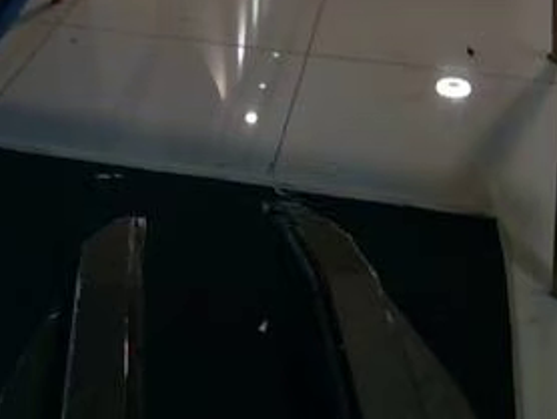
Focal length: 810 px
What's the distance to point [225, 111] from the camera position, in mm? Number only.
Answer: 1535
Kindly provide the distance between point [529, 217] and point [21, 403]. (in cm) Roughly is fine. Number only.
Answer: 132
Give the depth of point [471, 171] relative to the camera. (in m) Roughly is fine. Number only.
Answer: 1.42
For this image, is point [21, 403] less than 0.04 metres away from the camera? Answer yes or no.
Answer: No.
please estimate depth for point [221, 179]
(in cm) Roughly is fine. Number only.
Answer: 138
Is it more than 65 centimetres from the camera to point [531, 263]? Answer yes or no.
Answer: Yes.
